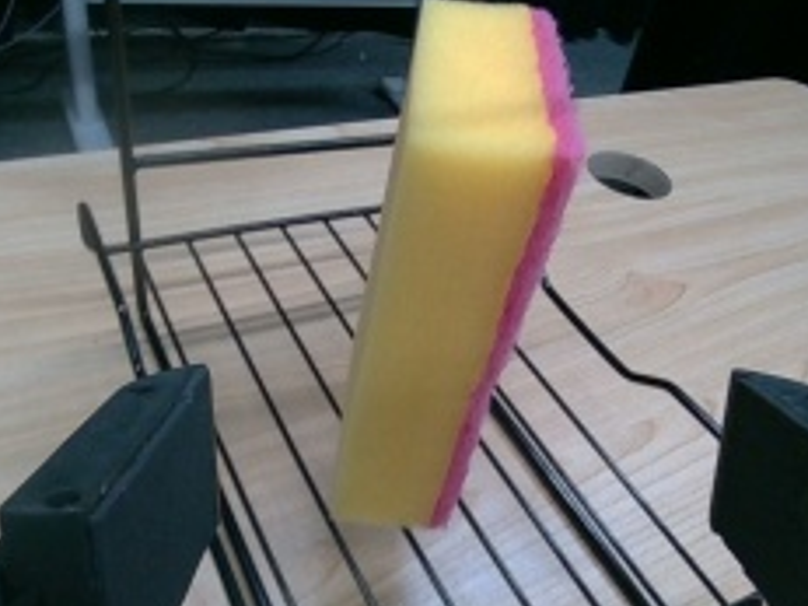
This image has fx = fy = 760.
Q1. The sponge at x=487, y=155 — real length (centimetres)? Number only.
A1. 12.2

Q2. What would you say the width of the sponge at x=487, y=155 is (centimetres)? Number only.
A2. 3.0

